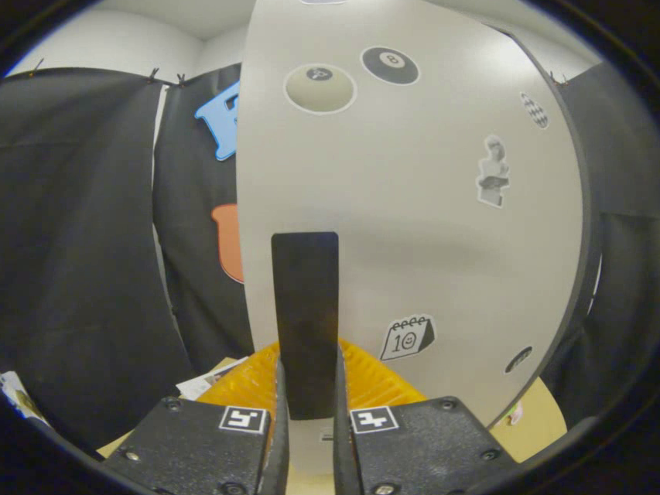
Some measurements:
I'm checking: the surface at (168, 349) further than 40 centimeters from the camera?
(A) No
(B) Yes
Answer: B
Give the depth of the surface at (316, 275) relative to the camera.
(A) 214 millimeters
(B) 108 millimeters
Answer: B
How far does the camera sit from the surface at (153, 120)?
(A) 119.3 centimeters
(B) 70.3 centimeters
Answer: B
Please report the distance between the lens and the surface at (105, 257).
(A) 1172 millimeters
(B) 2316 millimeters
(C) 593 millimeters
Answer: C
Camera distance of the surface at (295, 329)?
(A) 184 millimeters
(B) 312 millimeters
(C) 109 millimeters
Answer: C
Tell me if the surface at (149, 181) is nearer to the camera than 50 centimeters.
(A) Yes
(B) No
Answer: B
